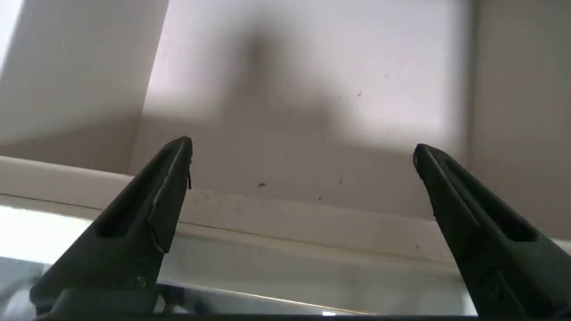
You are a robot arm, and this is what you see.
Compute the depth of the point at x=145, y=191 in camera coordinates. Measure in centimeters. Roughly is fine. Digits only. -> 10
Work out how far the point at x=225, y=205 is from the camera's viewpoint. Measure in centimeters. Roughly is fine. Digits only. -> 13
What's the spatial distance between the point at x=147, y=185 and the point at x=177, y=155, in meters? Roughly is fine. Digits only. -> 0.02
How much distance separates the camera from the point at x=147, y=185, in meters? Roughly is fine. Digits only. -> 0.10
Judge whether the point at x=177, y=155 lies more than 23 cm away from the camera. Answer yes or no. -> No
